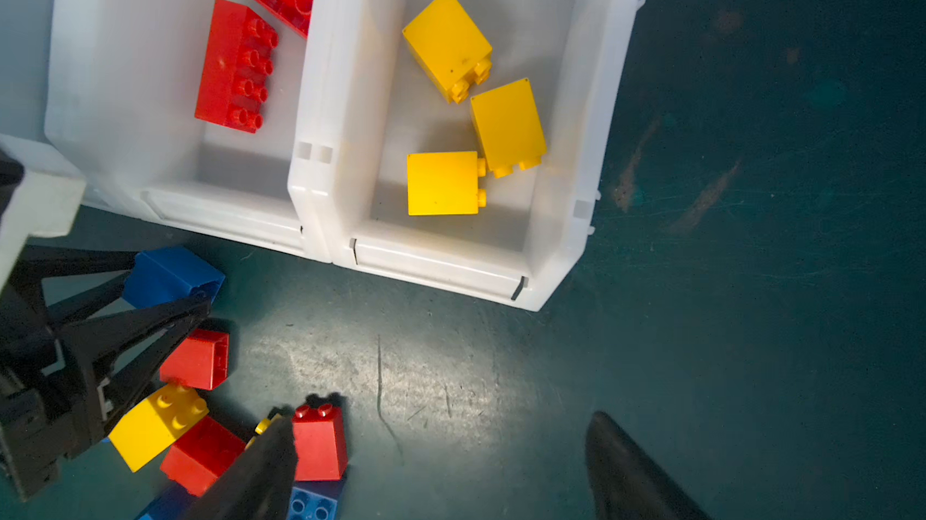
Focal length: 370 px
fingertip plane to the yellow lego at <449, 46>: 15.5cm
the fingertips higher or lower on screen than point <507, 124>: lower
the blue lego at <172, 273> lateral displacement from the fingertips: 15.7cm left
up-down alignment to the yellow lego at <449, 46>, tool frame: 8.2cm up
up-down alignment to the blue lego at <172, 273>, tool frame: 3.6cm down
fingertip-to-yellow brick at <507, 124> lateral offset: 4.4cm right
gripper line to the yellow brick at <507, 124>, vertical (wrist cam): 4.7cm up
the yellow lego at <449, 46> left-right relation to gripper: right
